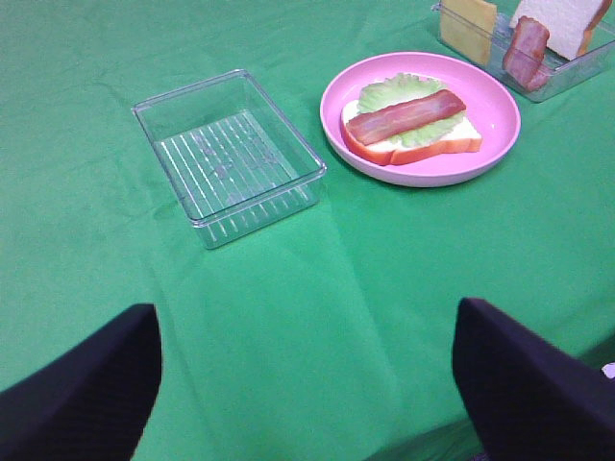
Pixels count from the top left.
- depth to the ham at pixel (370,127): 498 mm
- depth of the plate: 528 mm
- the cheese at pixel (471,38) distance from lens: 601 mm
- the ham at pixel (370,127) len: 127 mm
